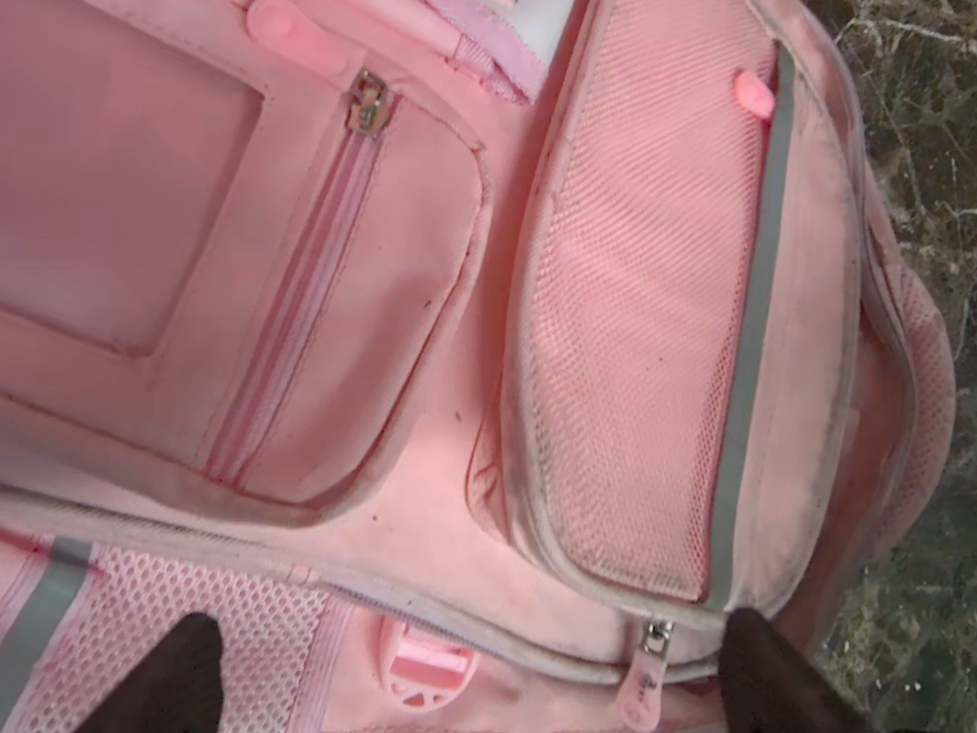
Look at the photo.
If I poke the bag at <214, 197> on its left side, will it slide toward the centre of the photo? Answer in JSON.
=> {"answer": "yes"}
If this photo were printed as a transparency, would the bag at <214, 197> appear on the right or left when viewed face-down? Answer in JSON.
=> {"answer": "right"}
